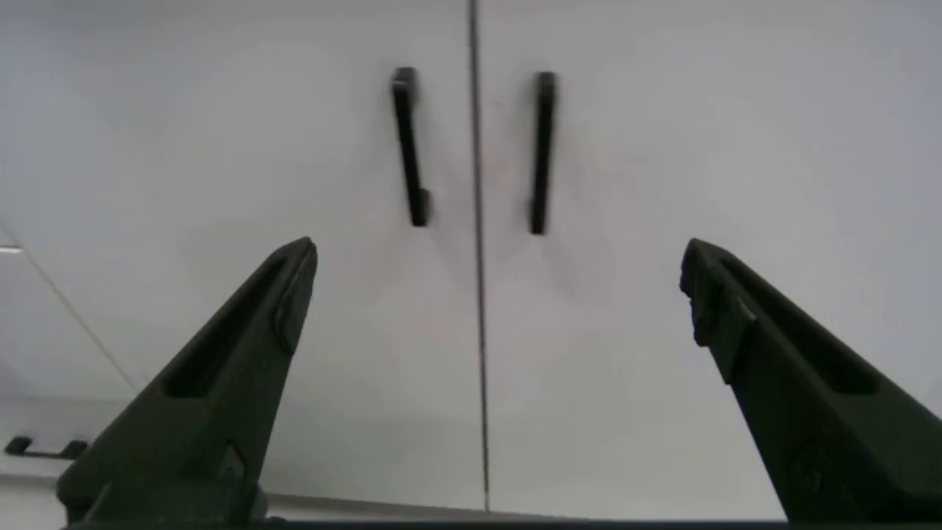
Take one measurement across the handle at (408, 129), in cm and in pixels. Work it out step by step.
Real span ≈ 10.2 cm
Edge pixels: (402, 68), (420, 226)
Span in pixels = √((420 − 402)² + (226 − 68)²) = 159 px
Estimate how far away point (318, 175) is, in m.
0.340
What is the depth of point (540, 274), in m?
0.382
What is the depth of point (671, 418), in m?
0.482
